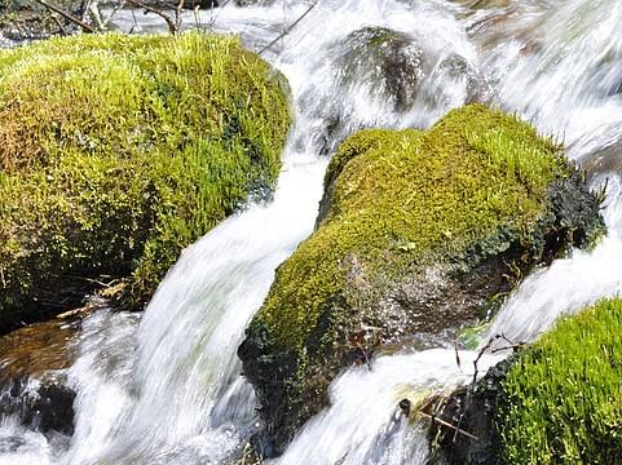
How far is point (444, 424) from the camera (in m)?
4.12
